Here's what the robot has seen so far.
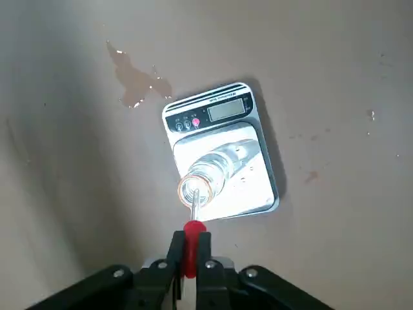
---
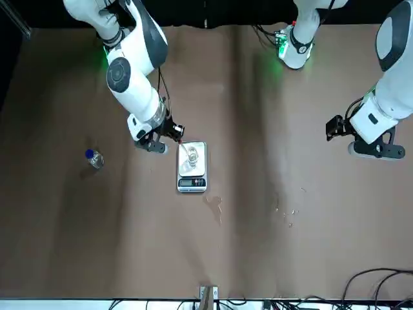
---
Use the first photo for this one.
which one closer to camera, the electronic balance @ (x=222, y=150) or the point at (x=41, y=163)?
Of the electronic balance @ (x=222, y=150) and the point at (x=41, y=163), the shallower in depth is the electronic balance @ (x=222, y=150).
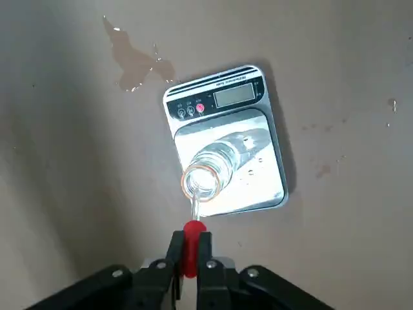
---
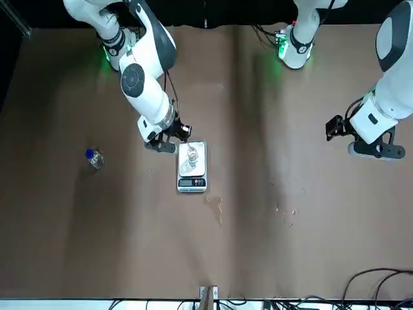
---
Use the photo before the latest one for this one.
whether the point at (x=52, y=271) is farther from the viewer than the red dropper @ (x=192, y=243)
Yes
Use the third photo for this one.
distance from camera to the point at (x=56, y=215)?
The camera is separated from the point at (x=56, y=215) by 50 centimeters.
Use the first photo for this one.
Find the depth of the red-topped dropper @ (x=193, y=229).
The distance from the camera to the red-topped dropper @ (x=193, y=229) is 15 centimeters.
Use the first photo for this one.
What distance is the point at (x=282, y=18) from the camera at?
From where the picture was taken, the point at (x=282, y=18) is about 34 centimeters away.
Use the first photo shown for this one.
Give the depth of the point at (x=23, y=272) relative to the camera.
Along the camera's viewing axis, the point at (x=23, y=272) is 61 centimeters out.
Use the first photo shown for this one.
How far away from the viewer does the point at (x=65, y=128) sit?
By my estimate, the point at (x=65, y=128) is 48 centimeters from the camera.
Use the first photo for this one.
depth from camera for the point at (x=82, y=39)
The camera is separated from the point at (x=82, y=39) by 43 centimeters.
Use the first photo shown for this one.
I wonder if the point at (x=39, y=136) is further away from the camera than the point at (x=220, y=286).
Yes
